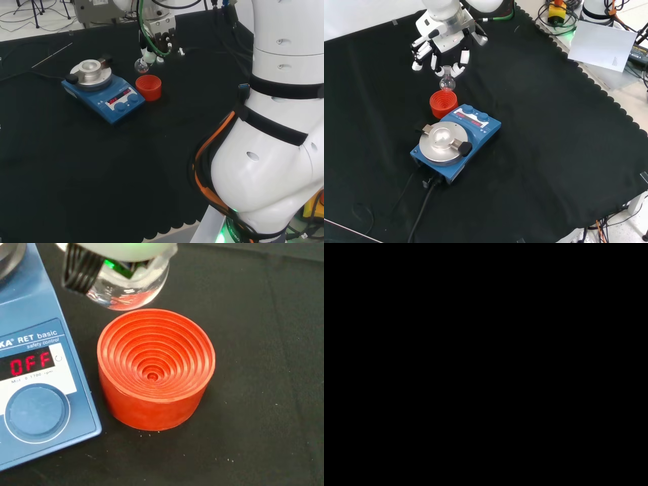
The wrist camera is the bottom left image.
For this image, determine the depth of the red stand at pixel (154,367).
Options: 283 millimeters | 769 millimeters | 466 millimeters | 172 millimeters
283 millimeters
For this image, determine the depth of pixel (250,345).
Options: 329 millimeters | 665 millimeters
329 millimeters
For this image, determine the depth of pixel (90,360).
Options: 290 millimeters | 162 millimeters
290 millimeters
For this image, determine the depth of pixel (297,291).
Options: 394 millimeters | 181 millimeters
394 millimeters
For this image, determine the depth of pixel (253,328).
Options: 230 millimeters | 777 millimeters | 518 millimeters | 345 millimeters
345 millimeters
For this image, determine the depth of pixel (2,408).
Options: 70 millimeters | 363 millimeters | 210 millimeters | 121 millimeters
210 millimeters
